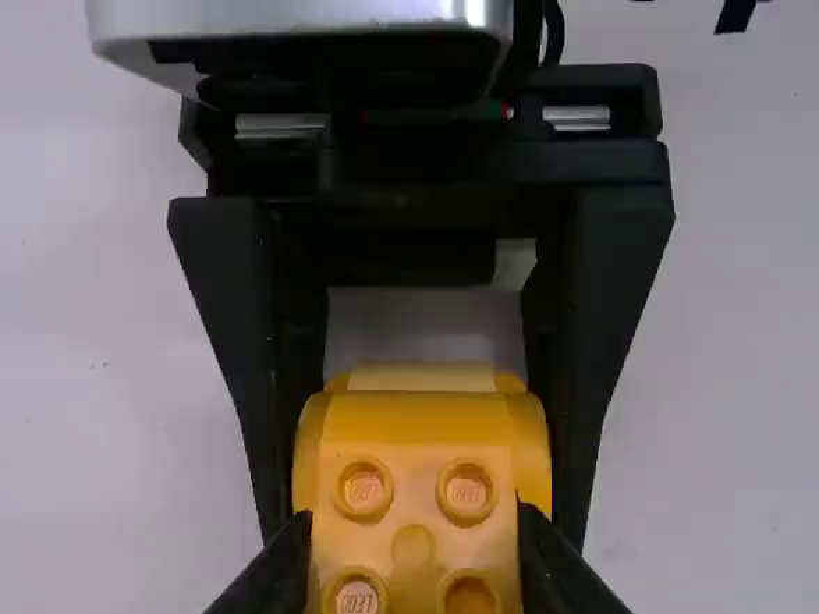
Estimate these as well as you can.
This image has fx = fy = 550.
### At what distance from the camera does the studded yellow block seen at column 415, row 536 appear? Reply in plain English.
The estimated depth of the studded yellow block seen at column 415, row 536 from the camera is 8.4 cm.

